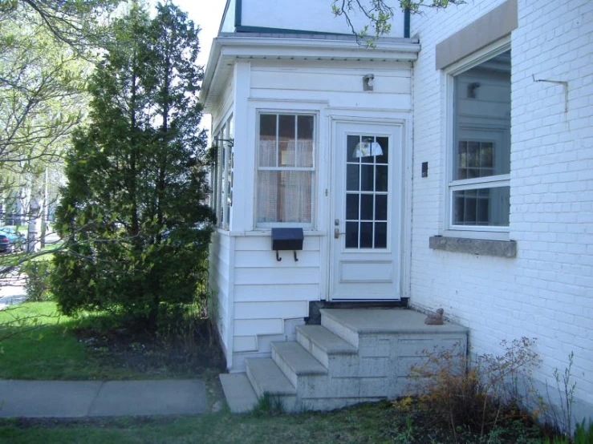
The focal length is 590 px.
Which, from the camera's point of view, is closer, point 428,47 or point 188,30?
point 428,47

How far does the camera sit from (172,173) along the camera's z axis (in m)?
7.80

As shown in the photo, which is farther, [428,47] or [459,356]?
[428,47]

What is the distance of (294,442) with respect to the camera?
4.71 meters

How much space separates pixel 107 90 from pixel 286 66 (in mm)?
2437

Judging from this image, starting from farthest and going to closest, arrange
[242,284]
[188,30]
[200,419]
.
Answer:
[188,30]
[242,284]
[200,419]

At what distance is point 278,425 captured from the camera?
510cm

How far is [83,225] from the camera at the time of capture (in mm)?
4109

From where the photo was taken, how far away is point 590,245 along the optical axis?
4254mm

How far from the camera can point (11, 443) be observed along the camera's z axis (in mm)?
4594

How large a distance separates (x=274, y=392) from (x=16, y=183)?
2.86 metres

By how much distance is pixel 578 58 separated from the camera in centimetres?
443

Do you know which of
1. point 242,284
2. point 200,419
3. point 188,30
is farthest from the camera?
point 188,30

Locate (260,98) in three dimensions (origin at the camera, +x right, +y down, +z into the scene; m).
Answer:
(-0.42, -1.44, 6.86)

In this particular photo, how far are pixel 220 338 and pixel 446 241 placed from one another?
319 cm

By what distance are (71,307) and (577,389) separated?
19.4 ft

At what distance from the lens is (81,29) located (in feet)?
18.5

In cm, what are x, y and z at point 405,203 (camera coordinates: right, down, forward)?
(131, -22, 709)

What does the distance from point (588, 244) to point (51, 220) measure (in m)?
3.96

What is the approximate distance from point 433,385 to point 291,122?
346 centimetres

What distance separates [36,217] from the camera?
387 cm

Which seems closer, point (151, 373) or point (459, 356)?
point (459, 356)

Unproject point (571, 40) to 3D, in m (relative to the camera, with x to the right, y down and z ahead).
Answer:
(2.10, -1.39, 4.52)
